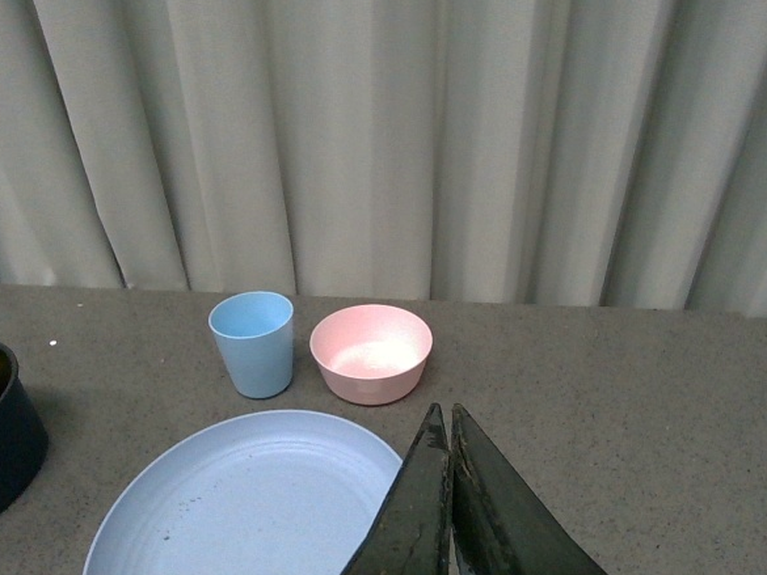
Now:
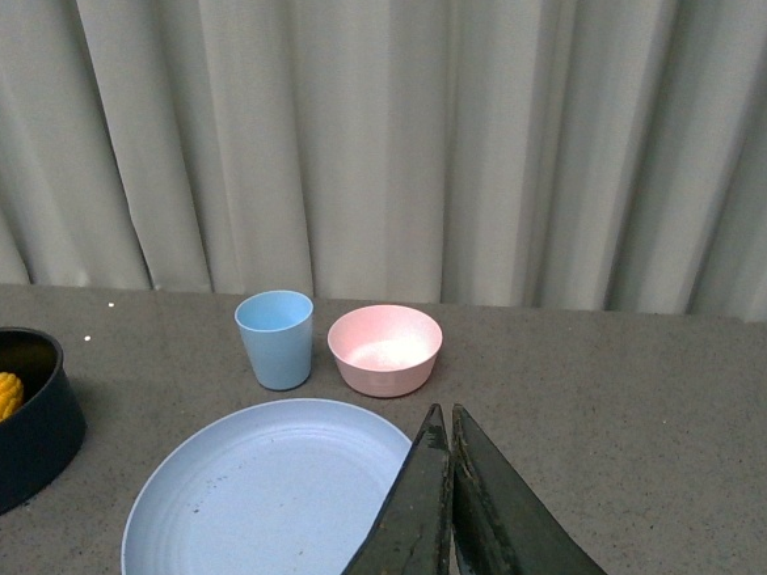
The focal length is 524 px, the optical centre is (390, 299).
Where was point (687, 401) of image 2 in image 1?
[690, 405]
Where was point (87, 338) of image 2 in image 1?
[52, 343]
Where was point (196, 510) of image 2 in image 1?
[166, 537]
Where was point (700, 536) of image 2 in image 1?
[710, 556]
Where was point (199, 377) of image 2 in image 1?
[173, 385]
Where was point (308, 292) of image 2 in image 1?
[290, 291]
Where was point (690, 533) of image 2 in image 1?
[698, 553]
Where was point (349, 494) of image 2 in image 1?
[333, 515]
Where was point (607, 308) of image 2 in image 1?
[604, 304]
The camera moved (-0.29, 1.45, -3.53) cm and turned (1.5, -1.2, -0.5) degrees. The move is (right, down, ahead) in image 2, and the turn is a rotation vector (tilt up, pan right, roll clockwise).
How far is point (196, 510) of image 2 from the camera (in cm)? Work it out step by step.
Match in image 1: (166, 537)
Lens distortion: small
With the camera's turn undone = (166, 537) rotated by (-1.5, 1.2, 0.5) degrees = (174, 550)
Disparity in y = 550 - 510 = 40 px
Pixels from centre = 550 - 299 = 251 px
Depth = (focal length * move down - pixels from centre * move ahead) / disparity = (524 * 1.45 - 251 * (-3.53)) / 40 = (759.8 - (-886.03)) / 40 = 1645.83 / 40 = 41.1 cm
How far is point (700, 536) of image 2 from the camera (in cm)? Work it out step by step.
Match in image 1: (710, 556)
Lens distortion: small
With the camera's turn undone = (710, 556) rotated by (-1.5, 1.2, 0.5) degrees = (727, 580)
Disparity in y = 580 - 536 = 44 px
Pixels from centre = 580 - 299 = 281 px
Depth = (focal length * move down - pixels from centre * move ahead) / disparity = (524 * 1.45 - 281 * (-3.53)) / 44 = (759.8 - (-991.93)) / 44 = 1751.73 / 44 = 39.8 cm
